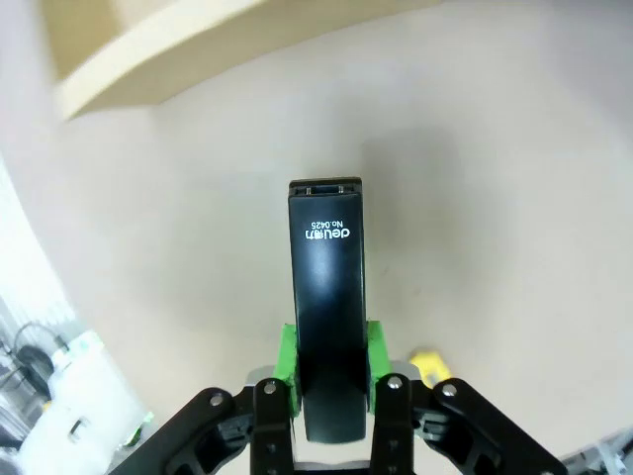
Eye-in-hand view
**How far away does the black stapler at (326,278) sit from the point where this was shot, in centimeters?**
Somewhere near 12.4cm.

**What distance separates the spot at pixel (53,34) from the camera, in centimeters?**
It's roughly 11.4cm from the lens.

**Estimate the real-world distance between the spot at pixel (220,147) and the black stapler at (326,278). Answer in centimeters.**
Close to 12.7cm.

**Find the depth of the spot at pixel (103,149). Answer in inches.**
Somewhere near 8.5in.

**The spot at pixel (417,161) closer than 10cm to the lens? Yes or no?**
no

